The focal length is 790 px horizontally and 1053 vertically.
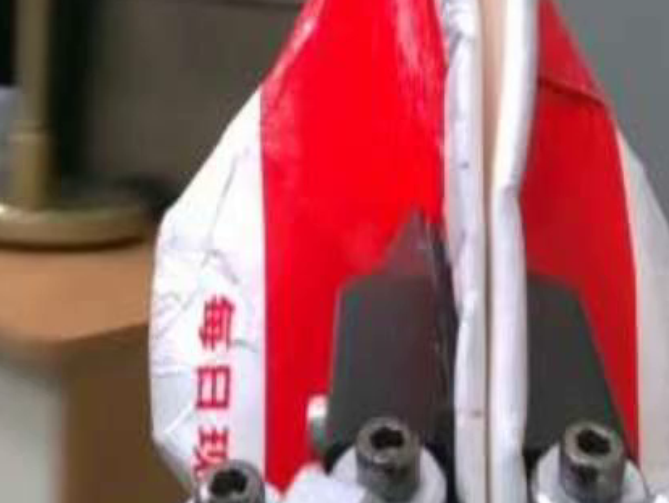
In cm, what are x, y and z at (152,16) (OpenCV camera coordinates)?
(-20.1, -19.6, 88.8)

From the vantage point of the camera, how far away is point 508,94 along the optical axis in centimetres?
11.6

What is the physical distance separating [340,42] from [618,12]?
469 mm

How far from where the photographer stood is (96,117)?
0.972m

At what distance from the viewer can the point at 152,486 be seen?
54.5cm

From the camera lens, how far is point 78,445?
1.587ft

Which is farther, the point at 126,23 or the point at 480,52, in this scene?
the point at 126,23

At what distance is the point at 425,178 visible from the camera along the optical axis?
0.137 meters

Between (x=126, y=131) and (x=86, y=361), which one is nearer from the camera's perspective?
(x=86, y=361)

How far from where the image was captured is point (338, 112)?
0.145 m

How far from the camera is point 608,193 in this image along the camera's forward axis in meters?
0.143

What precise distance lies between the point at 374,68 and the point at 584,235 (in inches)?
1.73

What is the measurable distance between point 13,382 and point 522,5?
17.32 inches

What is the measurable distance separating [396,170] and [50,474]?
0.399m

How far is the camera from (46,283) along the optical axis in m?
0.564

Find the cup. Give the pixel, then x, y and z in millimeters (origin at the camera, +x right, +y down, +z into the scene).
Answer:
[323,190], at (-2, -9, 144)

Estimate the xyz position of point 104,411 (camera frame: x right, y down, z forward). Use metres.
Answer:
(-0.141, 0.073, 0.495)

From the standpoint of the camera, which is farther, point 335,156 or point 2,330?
point 2,330
